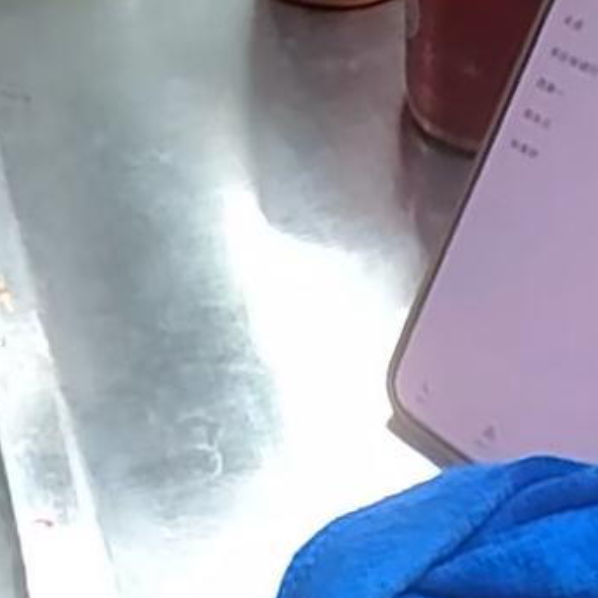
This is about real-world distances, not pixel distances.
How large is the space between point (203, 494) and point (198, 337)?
0.190 feet

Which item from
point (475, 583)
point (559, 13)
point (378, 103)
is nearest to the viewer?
point (475, 583)

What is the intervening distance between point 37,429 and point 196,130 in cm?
15.9

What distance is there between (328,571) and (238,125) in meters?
0.23

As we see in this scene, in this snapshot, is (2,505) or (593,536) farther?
(2,505)

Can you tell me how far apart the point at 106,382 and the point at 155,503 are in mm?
50

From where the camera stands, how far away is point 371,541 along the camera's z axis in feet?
0.89

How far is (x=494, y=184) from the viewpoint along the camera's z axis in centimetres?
31.3

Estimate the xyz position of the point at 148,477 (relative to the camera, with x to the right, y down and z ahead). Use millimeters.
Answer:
(-44, 51, 334)

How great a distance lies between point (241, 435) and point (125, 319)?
0.06 meters

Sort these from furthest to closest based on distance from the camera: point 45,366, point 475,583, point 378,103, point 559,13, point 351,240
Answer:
point 378,103, point 351,240, point 45,366, point 559,13, point 475,583

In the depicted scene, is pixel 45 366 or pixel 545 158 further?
pixel 45 366

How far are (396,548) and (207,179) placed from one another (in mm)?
203

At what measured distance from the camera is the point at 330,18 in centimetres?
50.6

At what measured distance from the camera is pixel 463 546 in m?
0.27

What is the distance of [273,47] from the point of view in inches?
19.54

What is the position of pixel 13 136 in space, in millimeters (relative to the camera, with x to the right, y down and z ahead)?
(-115, -66, 453)

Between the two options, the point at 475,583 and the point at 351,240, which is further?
the point at 351,240

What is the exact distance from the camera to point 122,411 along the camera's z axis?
354 mm

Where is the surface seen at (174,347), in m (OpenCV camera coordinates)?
(-0.040, 0.015, 0.370)

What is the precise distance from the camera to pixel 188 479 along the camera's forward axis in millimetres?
334

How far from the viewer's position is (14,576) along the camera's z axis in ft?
1.00

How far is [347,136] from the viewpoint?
44.9cm
